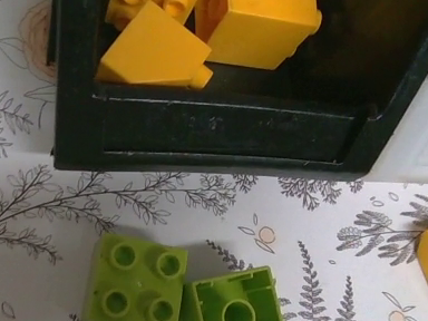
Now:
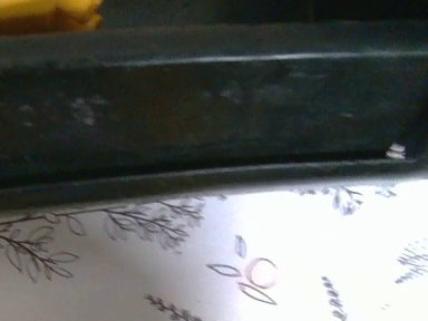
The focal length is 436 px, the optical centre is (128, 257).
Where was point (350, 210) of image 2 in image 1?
[311, 207]
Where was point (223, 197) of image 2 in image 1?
[245, 191]
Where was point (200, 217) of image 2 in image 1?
[234, 201]
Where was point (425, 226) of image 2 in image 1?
[350, 220]
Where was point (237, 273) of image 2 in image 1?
[254, 233]
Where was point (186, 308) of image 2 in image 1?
[226, 249]
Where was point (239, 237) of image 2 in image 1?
[254, 214]
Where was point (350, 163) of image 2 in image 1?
[314, 163]
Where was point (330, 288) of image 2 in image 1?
[302, 247]
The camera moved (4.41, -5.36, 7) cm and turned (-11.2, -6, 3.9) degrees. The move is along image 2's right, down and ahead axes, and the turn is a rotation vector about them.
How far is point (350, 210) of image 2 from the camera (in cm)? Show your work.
Match in image 1: (311, 207)
Lens distortion: small
With the camera's turn undone = (311, 207) rotated by (11.2, 6, -3.9) degrees = (371, 97)
Shift in y = 97 - 210 = -113 px
Pixels from centre = 97 - 257 = -160 px
Depth = (focal length * move down - pixels from centre * move ahead) / shift = (436 * (-5.36) - (-160) * 7) / (-113) = (-2336.96 - (-1120)) / (-113) = -1216.96 / (-113) = 10.8 cm
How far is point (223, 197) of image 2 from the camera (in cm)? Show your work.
Match in image 1: (245, 191)
Lens distortion: small
With the camera's turn undone = (245, 191) rotated by (11.2, 6, -3.9) degrees = (295, 85)
Shift in y = 85 - 197 = -112 px
Pixels from centre = 85 - 257 = -172 px
Depth = (focal length * move down - pixels from centre * move ahead) / shift = (436 * (-5.36) - (-172) * 7) / (-112) = (-2336.96 - (-1204)) / (-112) = -1132.96 / (-112) = 10.1 cm
